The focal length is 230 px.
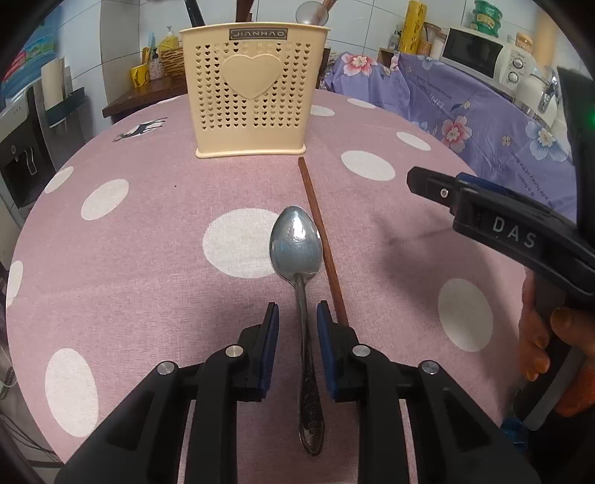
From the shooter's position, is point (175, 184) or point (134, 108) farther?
point (134, 108)

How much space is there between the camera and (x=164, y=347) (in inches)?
4.46

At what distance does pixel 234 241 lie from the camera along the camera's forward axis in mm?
169

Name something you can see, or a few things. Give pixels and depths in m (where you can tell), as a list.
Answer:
- cream utensil holder (253, 89): 0.183 m
- single brown chopstick (320, 231)
- metal spoon (298, 246): 0.145 m
- pink dotted tablecloth (149, 261): 0.148 m

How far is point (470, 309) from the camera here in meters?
0.151

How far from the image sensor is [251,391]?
0.209ft

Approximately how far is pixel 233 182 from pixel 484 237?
0.683ft

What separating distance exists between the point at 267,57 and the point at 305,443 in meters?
0.292

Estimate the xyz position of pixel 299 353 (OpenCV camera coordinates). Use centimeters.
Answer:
(0.1, 6.0, 12.4)

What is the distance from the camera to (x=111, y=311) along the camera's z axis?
119mm

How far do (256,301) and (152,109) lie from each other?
51.4 cm

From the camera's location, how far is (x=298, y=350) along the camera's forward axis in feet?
0.411

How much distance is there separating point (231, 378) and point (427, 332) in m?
0.137

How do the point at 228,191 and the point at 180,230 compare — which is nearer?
the point at 180,230

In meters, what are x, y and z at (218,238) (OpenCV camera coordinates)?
(-0.061, -0.009, 0.169)

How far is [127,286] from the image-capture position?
133 millimetres

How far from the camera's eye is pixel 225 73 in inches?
6.36

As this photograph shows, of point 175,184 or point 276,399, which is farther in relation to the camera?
point 175,184
